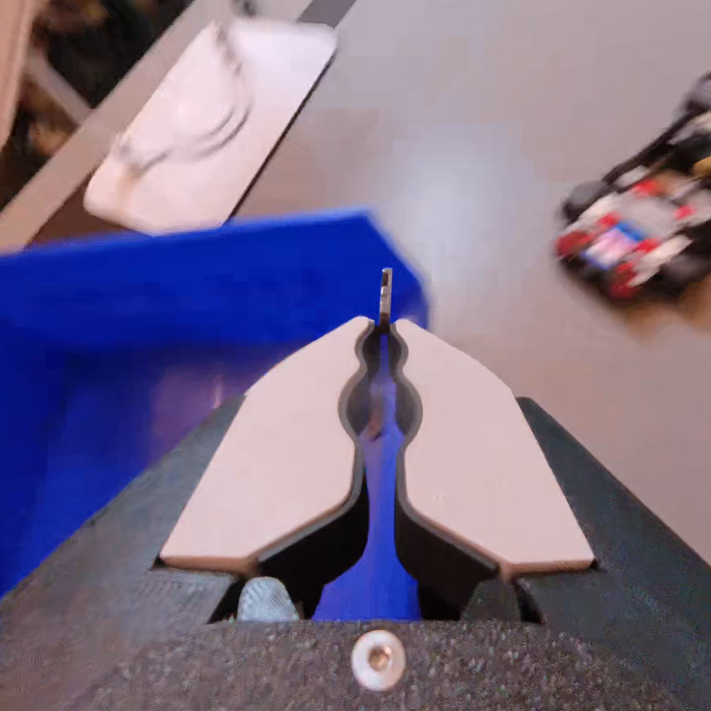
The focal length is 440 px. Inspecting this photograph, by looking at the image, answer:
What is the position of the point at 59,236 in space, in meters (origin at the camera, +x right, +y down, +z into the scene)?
(-0.261, -0.105, 0.413)

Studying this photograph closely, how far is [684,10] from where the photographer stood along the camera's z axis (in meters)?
0.282

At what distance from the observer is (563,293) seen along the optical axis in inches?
9.61

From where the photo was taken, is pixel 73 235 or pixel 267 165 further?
pixel 73 235

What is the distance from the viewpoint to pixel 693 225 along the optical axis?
8.18 inches

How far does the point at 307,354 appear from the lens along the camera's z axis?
10.9 centimetres

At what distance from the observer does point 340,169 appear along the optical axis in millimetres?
334

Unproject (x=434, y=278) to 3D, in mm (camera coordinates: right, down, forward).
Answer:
(51, -48, 275)

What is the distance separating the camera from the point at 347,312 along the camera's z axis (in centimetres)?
25.1

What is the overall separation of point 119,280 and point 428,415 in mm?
226

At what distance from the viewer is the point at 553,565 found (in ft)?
0.200

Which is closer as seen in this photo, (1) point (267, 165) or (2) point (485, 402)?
(2) point (485, 402)

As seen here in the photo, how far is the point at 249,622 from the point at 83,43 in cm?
234.4

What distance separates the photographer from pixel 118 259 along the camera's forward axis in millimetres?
237

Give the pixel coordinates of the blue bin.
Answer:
[100,372]

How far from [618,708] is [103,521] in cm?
7.2

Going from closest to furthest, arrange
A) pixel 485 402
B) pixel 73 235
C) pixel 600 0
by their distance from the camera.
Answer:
1. pixel 485 402
2. pixel 600 0
3. pixel 73 235

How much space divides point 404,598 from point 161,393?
0.712ft
